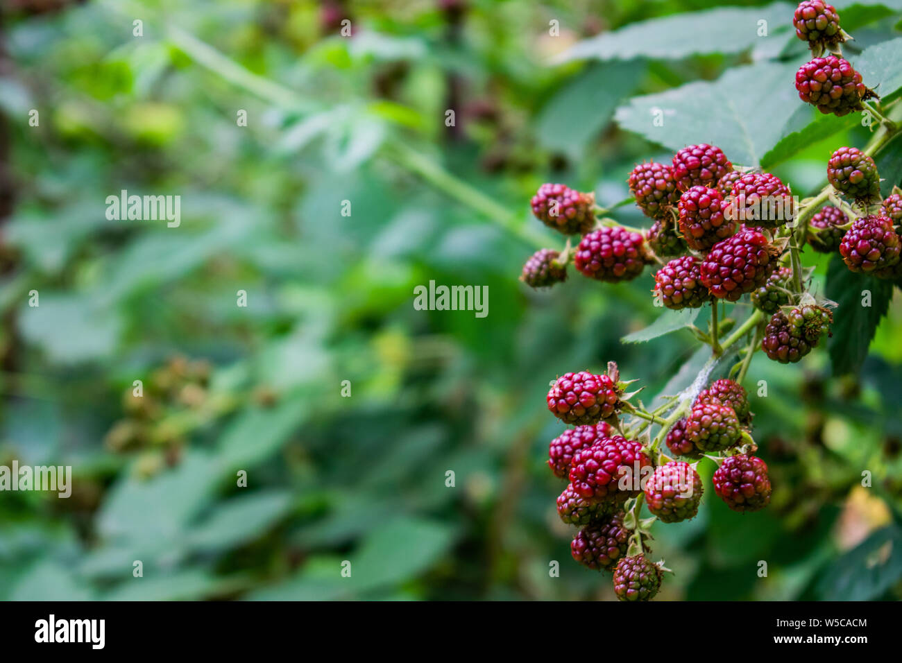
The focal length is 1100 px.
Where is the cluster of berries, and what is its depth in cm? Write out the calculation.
Pixel: (642, 473)
Edges: (558, 505), (751, 420)
Size in pixels = sqrt((751 - 558)^2 + (505 - 420)^2) = 211 px
Actual size ≈ 4.1 cm
Depth = focal length * actual size / size in pixels = 1100 * 4.1 / 211 = 21.4 cm
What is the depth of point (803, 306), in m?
0.210
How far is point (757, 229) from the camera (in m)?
0.209
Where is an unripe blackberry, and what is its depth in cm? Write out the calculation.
Pixel: (609, 469)
Edges: (570, 480), (648, 456)
Size in pixels = sqrt((648 - 570)^2 + (480 - 456)^2) = 82 px
Actual size ≈ 1.6 cm
Depth = focal length * actual size / size in pixels = 1100 * 1.6 / 82 = 21.5 cm
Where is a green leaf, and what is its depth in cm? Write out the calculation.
Pixel: (720, 112)
Edges: (621, 125), (799, 102)
Size in pixels = sqrt((799 - 621)^2 + (125 - 102)^2) = 179 px
Actual size ≈ 4.4 cm
Depth = focal length * actual size / size in pixels = 1100 * 4.4 / 179 = 27.0 cm
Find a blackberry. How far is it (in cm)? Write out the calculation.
Pixel: (738, 264)
Edges: (708, 288), (767, 240)
Size in pixels = sqrt((767 - 708)^2 + (288 - 240)^2) = 76 px
Actual size ≈ 1.4 cm
Depth = focal length * actual size / size in pixels = 1100 * 1.4 / 76 = 20.3 cm
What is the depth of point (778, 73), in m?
0.280
